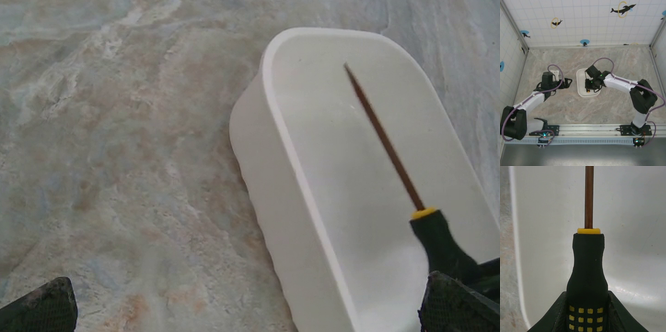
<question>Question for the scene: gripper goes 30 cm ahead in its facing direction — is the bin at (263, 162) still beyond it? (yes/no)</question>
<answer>No</answer>
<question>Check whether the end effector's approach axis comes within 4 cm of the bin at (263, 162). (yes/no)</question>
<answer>Yes</answer>
